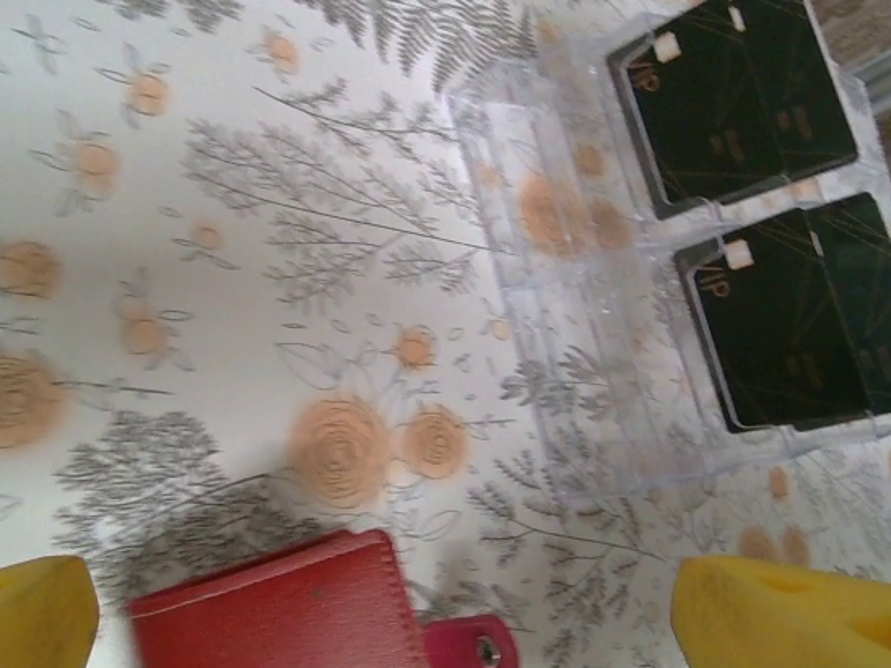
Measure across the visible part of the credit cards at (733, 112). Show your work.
Actual size ≈ 8.7 cm
Endpoints: (698, 6), (760, 192)
Apparent size = √((760 - 698)² + (192 - 6)²) = 196 px
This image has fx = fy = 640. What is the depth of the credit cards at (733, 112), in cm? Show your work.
Distance = focal length · actual size / apparent size = 640 · 8.7 / 196 = 28.4 cm
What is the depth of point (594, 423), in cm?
30.1
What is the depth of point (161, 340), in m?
0.20
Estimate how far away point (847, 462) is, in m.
0.43
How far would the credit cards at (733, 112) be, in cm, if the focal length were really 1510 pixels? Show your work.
Distance = focal length · actual size / apparent size = 1510 · 8.7 / 196 = 67.0 cm
